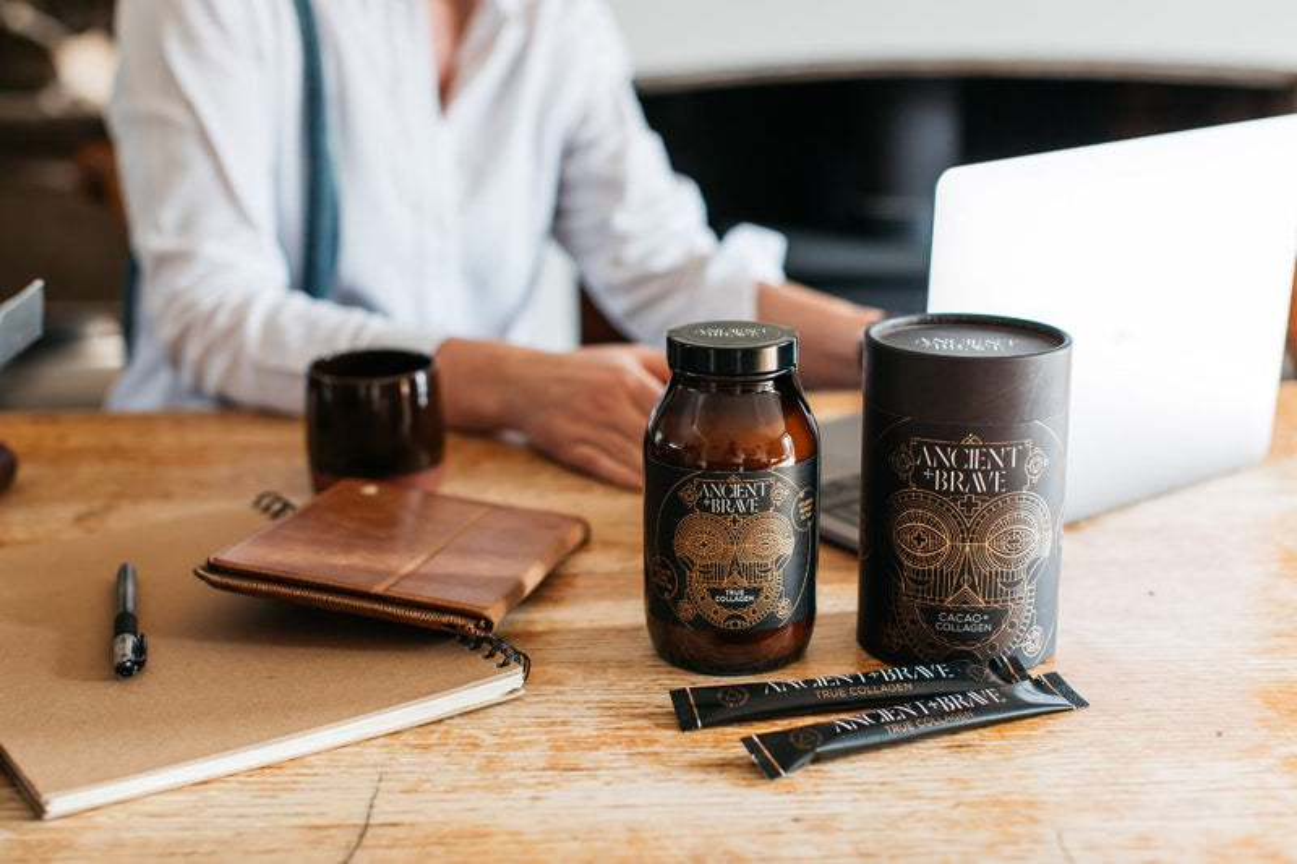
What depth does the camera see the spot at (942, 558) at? Looks like 82.6 cm.
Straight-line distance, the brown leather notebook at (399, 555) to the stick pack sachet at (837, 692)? Best guess: 21.4 cm.
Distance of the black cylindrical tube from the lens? Roughly 81.3 cm.
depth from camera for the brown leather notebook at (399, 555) 90.0 cm.
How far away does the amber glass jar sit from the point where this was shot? Roughly 81.3 cm from the viewpoint.
